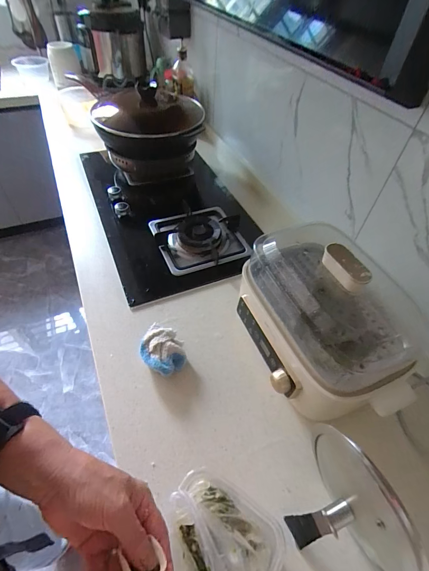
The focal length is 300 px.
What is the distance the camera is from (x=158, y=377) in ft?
1.891

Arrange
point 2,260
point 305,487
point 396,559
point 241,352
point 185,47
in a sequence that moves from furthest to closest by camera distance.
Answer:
point 2,260 > point 185,47 > point 241,352 > point 305,487 > point 396,559

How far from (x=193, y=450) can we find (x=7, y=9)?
238.8 centimetres

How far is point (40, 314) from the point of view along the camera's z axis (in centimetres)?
172.5

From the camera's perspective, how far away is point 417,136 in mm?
506

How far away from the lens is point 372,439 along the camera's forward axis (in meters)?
0.537

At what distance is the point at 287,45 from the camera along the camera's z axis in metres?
0.611

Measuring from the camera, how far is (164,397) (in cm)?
55.4

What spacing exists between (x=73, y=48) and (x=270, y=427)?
1880 mm

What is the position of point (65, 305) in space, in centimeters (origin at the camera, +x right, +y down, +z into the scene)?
(-86.2, 11.7, 173.8)

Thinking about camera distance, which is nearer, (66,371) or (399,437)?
(399,437)

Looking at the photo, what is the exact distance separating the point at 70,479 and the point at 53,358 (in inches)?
54.08

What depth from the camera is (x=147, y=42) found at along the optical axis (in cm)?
162.5

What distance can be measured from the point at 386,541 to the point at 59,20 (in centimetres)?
251.0

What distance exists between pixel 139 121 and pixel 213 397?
813 millimetres

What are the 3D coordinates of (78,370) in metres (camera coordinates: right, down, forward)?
(-0.639, 0.401, 1.413)

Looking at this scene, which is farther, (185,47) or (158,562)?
(185,47)

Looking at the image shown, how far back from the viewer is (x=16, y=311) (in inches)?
66.78

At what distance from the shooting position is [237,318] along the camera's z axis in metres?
0.662

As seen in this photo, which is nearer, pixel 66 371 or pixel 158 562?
pixel 158 562

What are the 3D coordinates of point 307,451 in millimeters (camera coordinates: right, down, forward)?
(156, 277, 502)

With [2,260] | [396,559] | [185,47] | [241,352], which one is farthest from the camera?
[2,260]

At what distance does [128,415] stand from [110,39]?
1809mm
